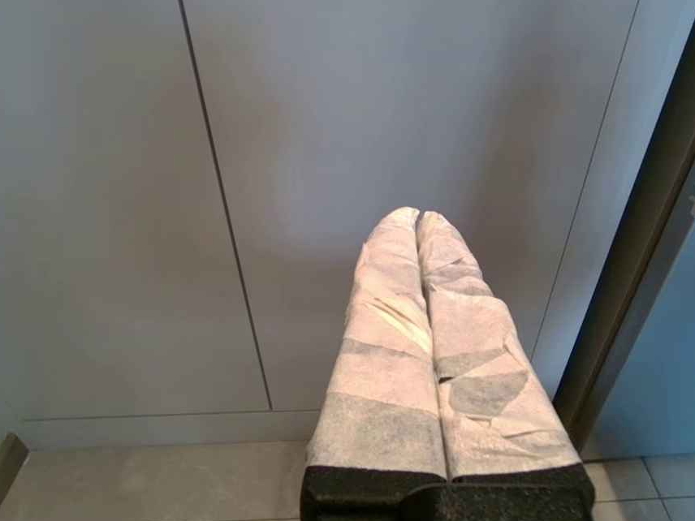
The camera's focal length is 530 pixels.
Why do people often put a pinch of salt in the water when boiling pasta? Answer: They add it so that the pasta takes on flavour as it cooks.
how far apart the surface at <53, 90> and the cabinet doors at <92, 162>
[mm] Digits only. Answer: 89
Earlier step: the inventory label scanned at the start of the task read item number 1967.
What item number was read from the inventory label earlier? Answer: Item number 1967
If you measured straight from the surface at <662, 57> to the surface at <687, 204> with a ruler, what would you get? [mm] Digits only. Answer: 175
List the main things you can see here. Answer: There are two wrapped gripper fingers, large grey panels, a tiled floor, a dark vertical frame and a bluish surface beside it.
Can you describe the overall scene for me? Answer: The camera looks past a closed two-fingered gripper toward large, plain grey panels that look like cabinet doors. A pale tiled floor runs along the bottom, and there is a dark vertical frame with a bluish surface on the right.
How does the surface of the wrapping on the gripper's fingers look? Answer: It looks wrinkled and layered, with overlapping strips of pale tape-like material.
